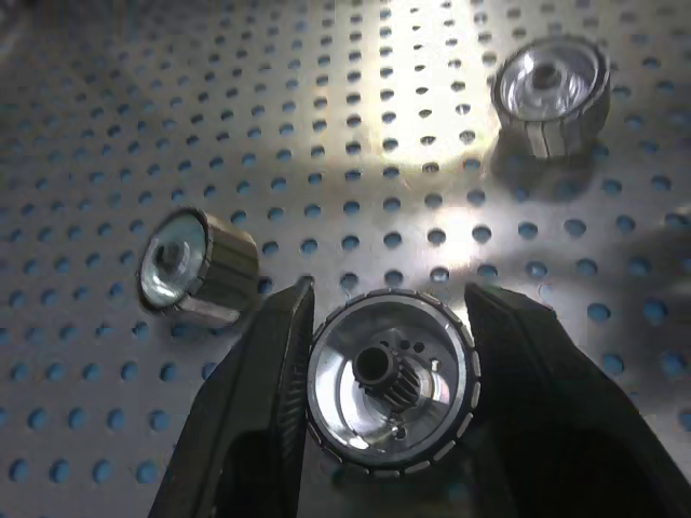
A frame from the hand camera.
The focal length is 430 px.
How far is the roller @ [388, 383] from where the picture was taken (cm)? Digits only. 9
Which is more close to camera, the spot at pixel [13, 193] or the spot at pixel [464, 481]? spot at pixel [464, 481]
Does the spot at pixel [3, 428] lie farther from the camera than the spot at pixel [362, 38]? (yes/no) no
Is it more than 30 centimeters from the camera to the spot at pixel [468, 120]? (yes/no) no
Kindly provide the distance between the spot at pixel [362, 38] and the roller @ [388, 383]. In cm, please. Digits only. 18
